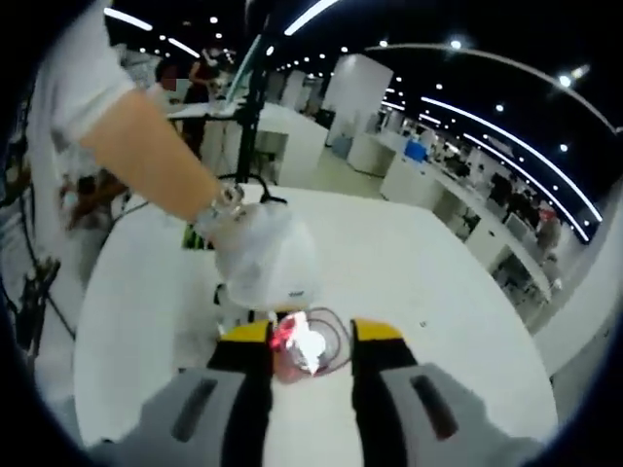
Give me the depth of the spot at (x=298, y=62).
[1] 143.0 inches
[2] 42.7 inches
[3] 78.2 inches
[1] 143.0 inches
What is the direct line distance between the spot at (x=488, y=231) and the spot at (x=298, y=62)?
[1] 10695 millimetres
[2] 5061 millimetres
[2] 5061 millimetres
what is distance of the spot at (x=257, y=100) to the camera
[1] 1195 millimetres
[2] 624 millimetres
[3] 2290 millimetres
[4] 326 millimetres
[2] 624 millimetres
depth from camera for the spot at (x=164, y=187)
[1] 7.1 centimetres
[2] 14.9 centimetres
[2] 14.9 centimetres
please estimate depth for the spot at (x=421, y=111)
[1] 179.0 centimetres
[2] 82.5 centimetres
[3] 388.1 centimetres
[3] 388.1 centimetres
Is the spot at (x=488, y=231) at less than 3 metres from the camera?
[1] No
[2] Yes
[2] Yes
